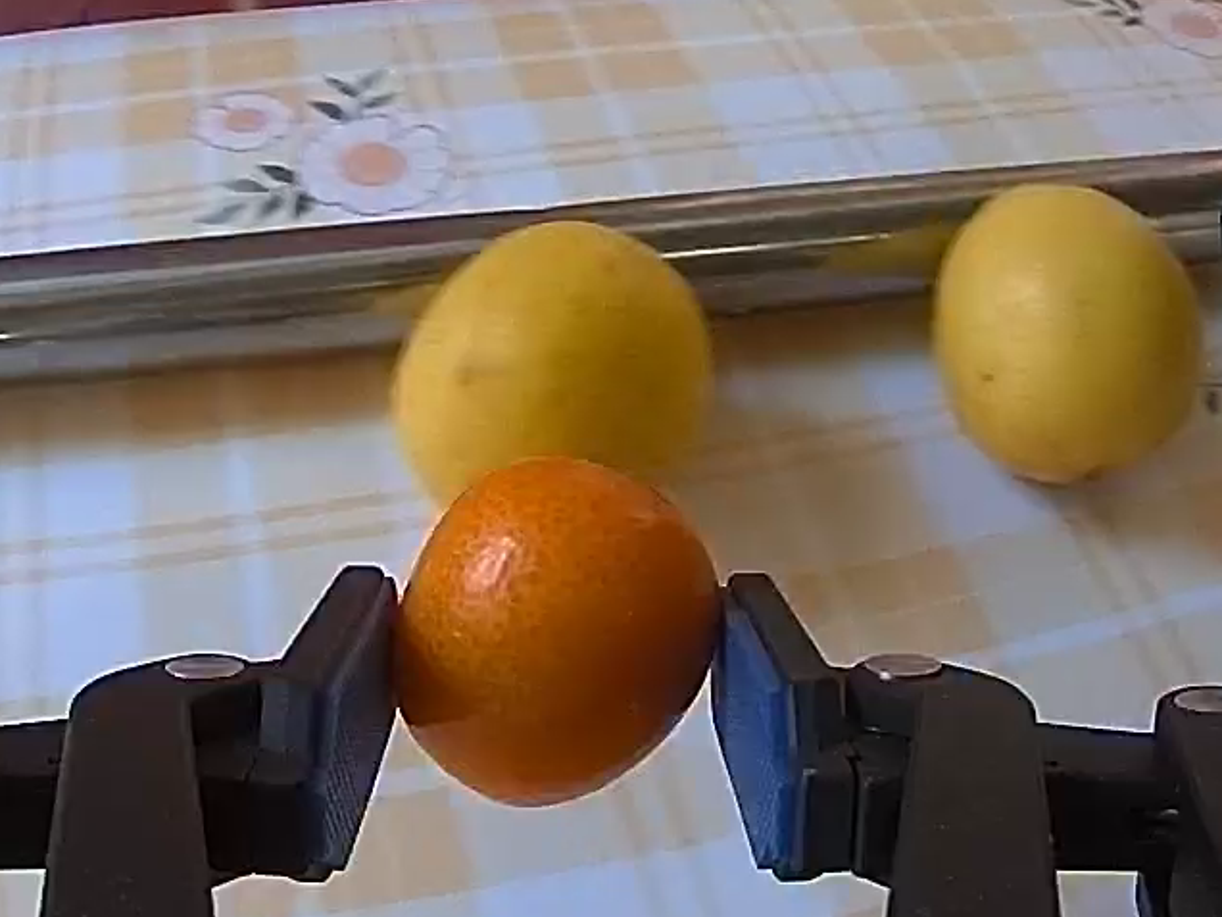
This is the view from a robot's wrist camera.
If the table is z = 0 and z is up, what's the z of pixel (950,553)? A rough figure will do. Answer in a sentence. It's 0.00m up.
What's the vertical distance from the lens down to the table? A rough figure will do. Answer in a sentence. It's 0.22m up.
